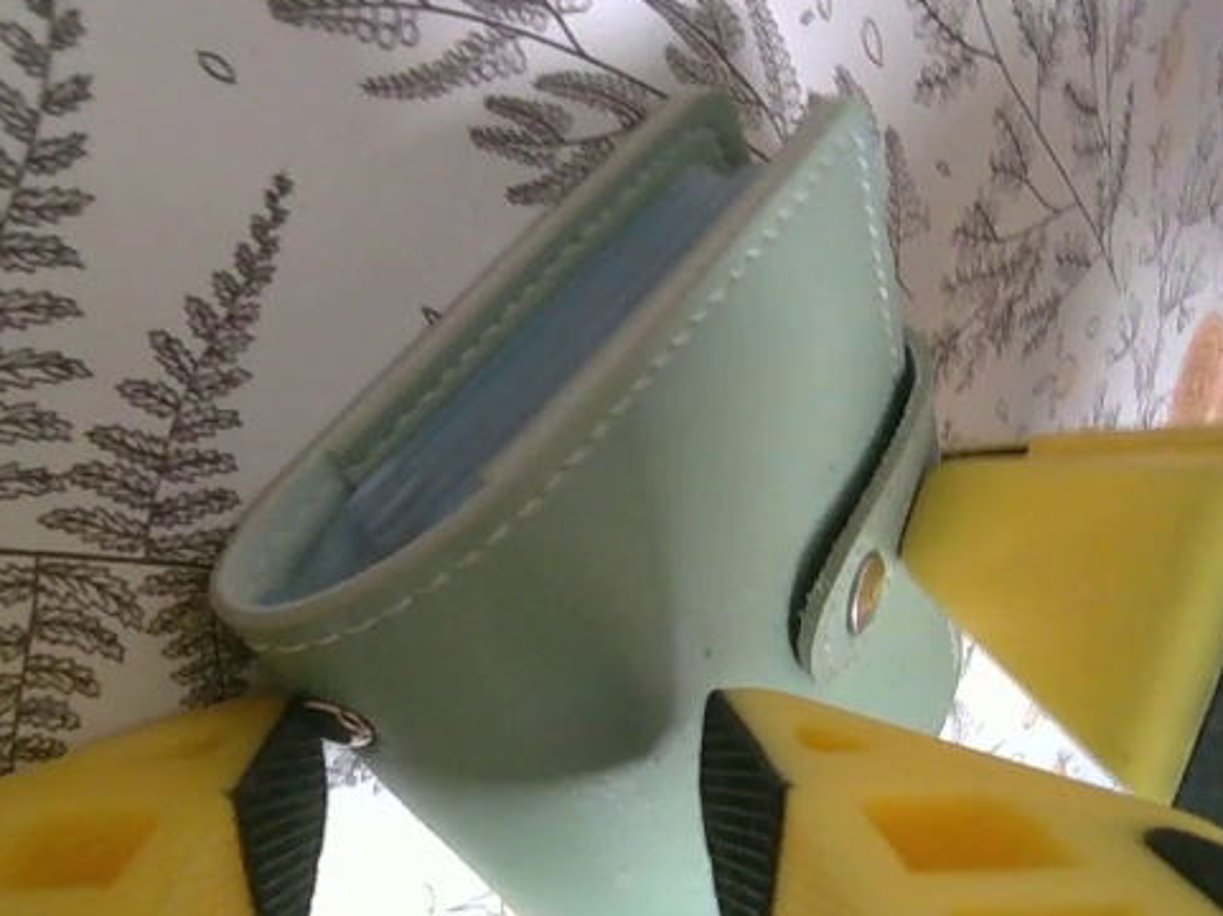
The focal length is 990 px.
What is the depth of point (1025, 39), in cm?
15.8
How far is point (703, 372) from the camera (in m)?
0.092
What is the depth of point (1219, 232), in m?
0.247
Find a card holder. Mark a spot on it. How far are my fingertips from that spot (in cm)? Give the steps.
Where the fingertips would meet: pixel (510, 733), depth ≈ 9.4 cm
Card holder: pixel (611, 502), depth ≈ 8.6 cm
Forward = object depth − fingertip depth = 8.6 − 9.4 = -0.8 cm
Right of the fingertips ≈ 0.9 cm
Down from the fingertips ≈ -2.3 cm
Straight-line distance = √(forward² + right² + down²) = √((-0.8)² + 0.9² + (-2.3)²) = 2.6 cm
